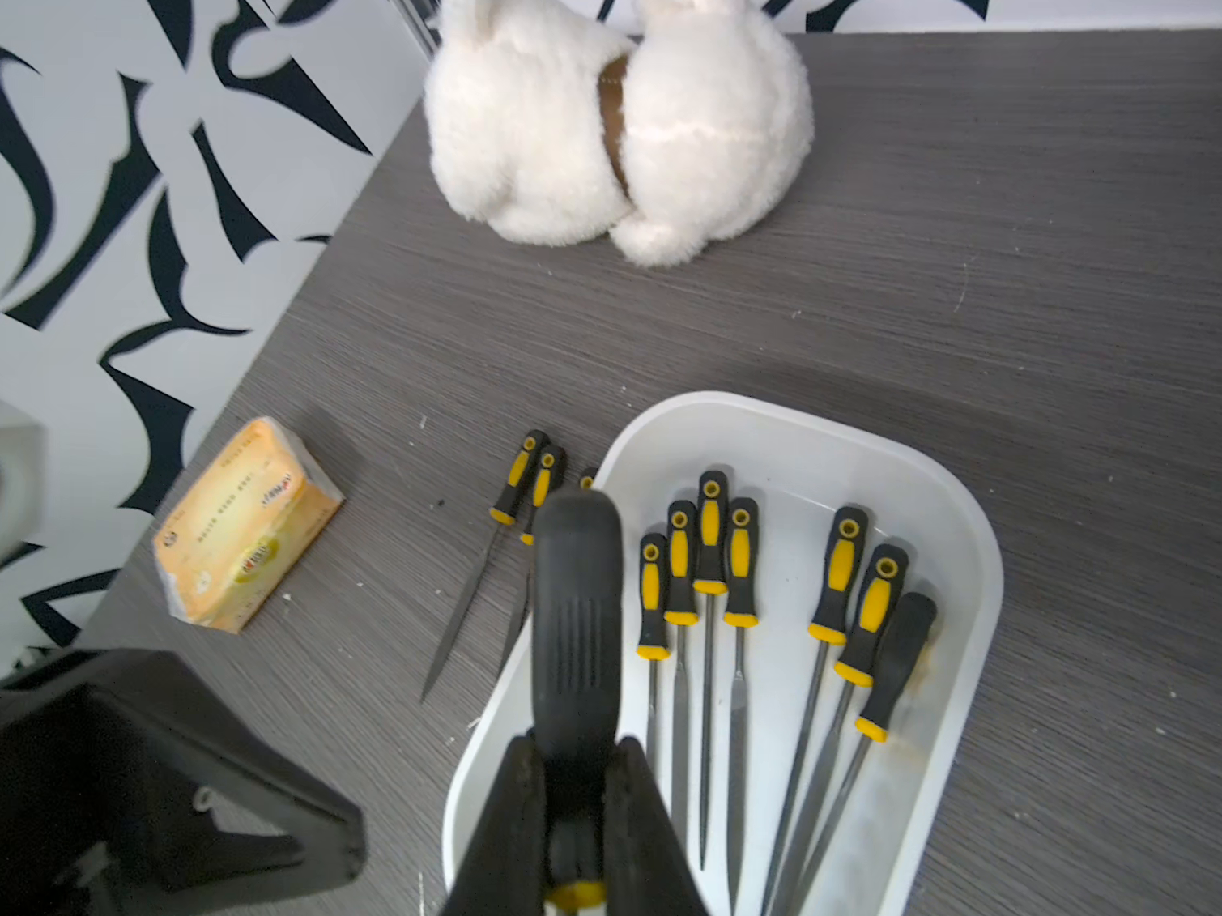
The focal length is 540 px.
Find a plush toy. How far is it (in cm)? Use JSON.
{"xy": [594, 133], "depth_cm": 31.3}
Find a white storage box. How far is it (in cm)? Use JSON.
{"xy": [794, 460], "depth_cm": 26.2}
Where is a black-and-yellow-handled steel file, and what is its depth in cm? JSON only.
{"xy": [535, 440], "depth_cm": 35.9}
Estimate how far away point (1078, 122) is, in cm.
30.9
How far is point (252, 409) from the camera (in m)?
0.52
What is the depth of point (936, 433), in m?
0.28
